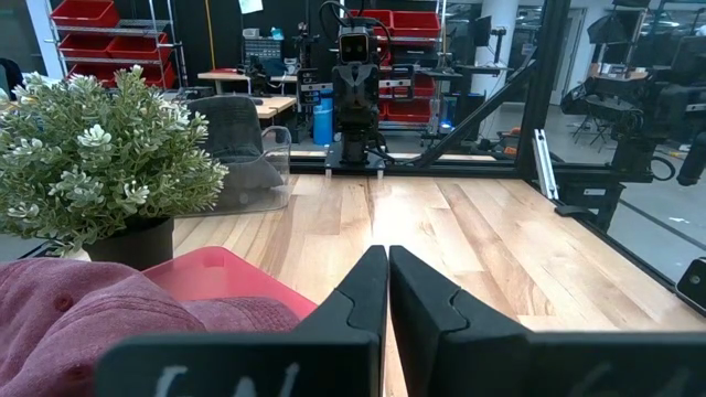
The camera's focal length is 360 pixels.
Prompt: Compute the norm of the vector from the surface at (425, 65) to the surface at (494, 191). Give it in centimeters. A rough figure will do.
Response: Just about 479 cm.

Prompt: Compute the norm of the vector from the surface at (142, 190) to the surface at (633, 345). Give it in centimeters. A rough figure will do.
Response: Just about 32 cm.

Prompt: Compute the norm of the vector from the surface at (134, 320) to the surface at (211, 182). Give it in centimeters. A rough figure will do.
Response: Just about 20 cm.

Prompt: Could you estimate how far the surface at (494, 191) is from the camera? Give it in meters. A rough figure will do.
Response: Close to 0.71 m.

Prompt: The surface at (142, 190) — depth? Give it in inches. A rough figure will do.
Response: It's roughly 11 in from the lens.

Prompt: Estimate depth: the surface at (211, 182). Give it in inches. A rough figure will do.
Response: The surface at (211, 182) sits about 14 in away.

